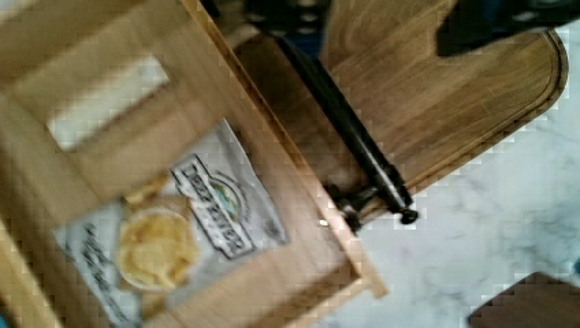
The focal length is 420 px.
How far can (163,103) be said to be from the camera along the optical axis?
0.414m

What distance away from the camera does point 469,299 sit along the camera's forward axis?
0.420 metres

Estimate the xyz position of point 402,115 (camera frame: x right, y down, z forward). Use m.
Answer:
(0.106, -0.044, 0.422)

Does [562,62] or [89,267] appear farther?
[562,62]

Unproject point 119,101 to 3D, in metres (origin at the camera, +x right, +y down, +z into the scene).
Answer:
(-0.159, -0.052, 0.381)

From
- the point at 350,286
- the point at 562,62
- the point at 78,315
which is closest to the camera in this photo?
the point at 350,286

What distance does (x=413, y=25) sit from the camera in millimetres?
428

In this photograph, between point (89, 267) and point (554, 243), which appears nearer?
point (89, 267)

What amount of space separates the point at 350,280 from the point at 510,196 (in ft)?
0.673

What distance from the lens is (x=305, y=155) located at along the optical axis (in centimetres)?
42.4

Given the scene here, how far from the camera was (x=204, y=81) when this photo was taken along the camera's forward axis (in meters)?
0.416

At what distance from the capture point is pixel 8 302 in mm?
296

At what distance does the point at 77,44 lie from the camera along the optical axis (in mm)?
419

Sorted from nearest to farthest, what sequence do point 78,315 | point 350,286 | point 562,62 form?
point 350,286 < point 78,315 < point 562,62

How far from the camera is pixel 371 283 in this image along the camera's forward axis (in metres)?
0.314

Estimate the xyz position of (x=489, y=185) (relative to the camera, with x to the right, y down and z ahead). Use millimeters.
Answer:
(193, 26, 424)

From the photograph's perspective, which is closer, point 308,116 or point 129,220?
point 129,220

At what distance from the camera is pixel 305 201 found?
406mm

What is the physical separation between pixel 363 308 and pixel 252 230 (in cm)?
14.4

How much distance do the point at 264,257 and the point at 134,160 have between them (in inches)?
6.17

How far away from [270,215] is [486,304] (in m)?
0.232

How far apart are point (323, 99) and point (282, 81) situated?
0.289 feet

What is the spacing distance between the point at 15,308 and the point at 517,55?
483 mm
